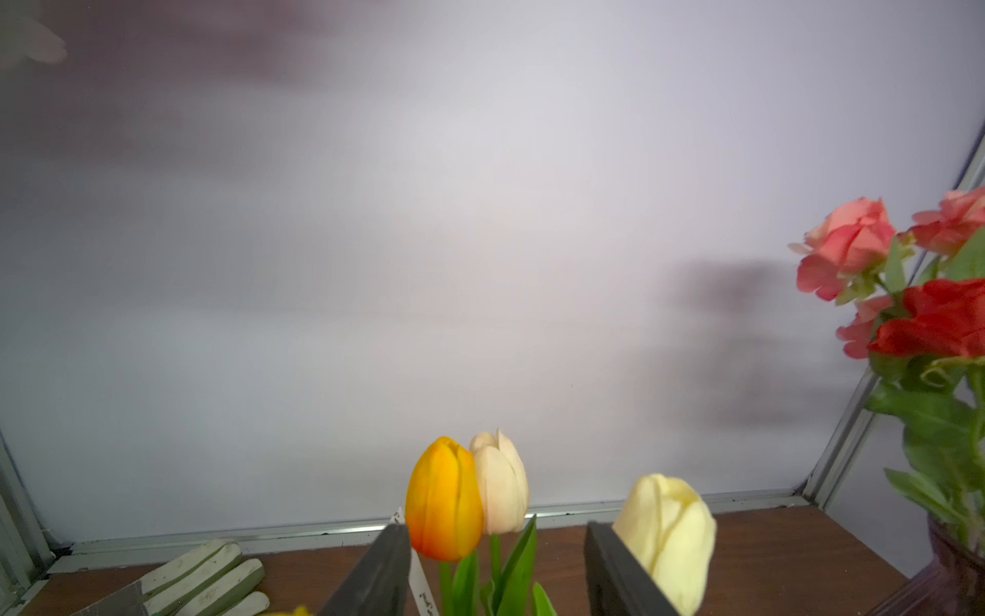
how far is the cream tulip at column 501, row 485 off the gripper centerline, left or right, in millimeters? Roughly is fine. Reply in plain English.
4mm to the right, approximately.
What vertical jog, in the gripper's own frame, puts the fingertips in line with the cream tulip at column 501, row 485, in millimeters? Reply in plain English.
It's 46mm down in the gripper's frame.
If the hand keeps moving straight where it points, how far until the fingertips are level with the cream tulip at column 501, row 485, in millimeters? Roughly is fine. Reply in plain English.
The cream tulip at column 501, row 485: 53mm.
